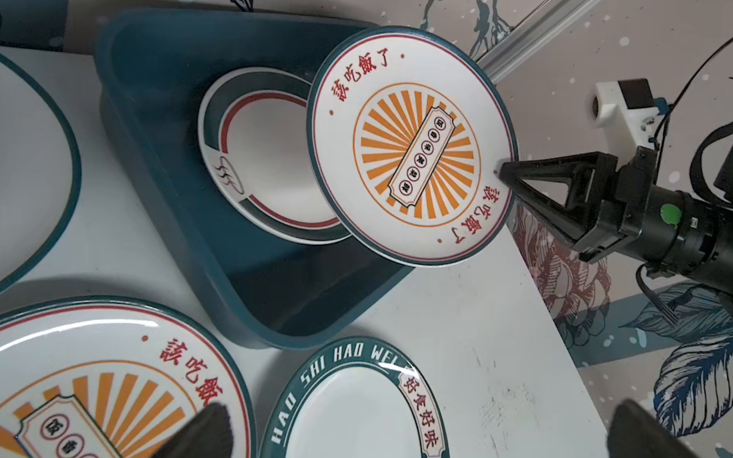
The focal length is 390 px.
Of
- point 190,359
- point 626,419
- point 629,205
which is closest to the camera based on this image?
point 626,419

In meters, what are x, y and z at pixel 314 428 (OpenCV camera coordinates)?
(-0.037, 0.143, 0.330)

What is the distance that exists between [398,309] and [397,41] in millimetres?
250

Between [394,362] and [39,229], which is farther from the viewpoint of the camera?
[394,362]

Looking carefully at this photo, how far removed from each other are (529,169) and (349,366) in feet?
0.722

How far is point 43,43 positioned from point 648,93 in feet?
1.580

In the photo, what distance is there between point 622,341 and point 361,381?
19.15 inches

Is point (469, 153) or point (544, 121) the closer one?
point (469, 153)

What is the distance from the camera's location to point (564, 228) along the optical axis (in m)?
0.296

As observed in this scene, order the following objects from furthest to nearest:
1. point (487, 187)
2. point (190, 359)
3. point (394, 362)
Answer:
point (394, 362) → point (487, 187) → point (190, 359)

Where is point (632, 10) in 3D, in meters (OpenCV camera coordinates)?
(0.386, -0.296, 0.504)

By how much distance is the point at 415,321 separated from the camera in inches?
17.18

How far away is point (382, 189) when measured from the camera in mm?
293

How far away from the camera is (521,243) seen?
70.1 centimetres

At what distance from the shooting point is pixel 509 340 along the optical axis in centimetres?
52.8

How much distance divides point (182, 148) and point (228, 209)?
5.8cm

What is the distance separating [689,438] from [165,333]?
2.370 feet

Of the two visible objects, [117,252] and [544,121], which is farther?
[544,121]

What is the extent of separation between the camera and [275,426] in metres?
0.298

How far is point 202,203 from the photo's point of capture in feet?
1.094

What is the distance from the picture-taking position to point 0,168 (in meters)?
0.265

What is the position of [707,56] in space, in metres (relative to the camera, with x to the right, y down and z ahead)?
(0.451, -0.213, 0.451)

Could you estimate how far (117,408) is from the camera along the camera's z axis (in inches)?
10.25
